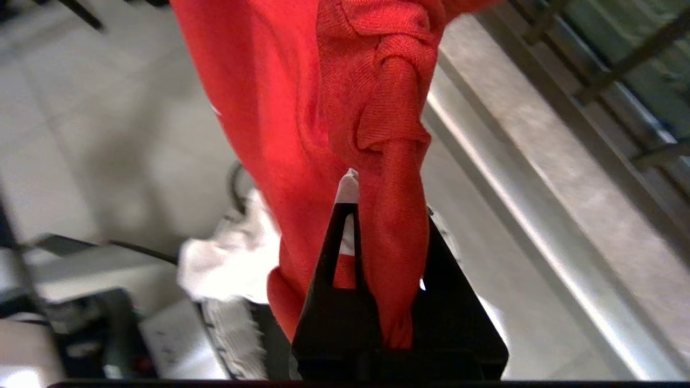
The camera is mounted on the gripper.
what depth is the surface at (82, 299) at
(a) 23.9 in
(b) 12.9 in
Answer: a
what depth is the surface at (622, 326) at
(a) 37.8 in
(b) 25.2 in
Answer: b
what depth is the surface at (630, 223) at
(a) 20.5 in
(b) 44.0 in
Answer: a
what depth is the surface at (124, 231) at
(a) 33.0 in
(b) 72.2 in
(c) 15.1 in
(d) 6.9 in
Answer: a
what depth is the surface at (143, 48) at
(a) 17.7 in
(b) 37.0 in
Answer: b
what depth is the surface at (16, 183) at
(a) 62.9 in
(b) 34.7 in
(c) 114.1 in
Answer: b
